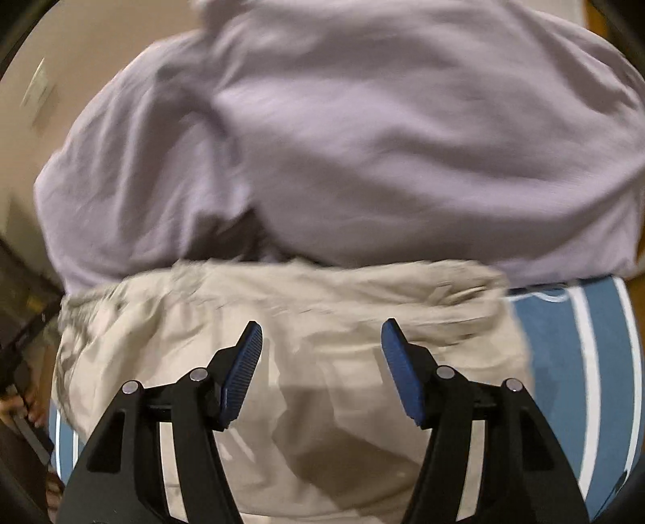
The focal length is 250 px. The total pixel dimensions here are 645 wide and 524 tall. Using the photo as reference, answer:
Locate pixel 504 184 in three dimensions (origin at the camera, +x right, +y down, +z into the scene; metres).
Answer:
(0.144, -0.061, 0.151)

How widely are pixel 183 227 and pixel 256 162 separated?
5.47 inches

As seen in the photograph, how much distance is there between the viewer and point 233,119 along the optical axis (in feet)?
0.618

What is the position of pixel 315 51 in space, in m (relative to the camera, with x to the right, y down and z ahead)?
(-0.006, -0.156, 0.136)

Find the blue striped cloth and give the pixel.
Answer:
(577, 355)

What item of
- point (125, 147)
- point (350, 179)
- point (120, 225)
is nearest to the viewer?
point (350, 179)

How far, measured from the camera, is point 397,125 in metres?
0.149

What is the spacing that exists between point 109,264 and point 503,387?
20.46 inches

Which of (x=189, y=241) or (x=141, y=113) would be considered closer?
(x=141, y=113)

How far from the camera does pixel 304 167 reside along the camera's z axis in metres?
0.191

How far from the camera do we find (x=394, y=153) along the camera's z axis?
159 millimetres

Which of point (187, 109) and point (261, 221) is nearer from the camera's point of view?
point (187, 109)

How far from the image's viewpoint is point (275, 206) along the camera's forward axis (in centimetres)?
25.1

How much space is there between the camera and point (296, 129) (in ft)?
0.559

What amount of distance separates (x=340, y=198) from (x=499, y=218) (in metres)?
0.137

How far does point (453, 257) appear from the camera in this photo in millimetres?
218

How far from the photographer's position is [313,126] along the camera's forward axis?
0.167m

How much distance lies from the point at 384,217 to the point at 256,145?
12.7 centimetres
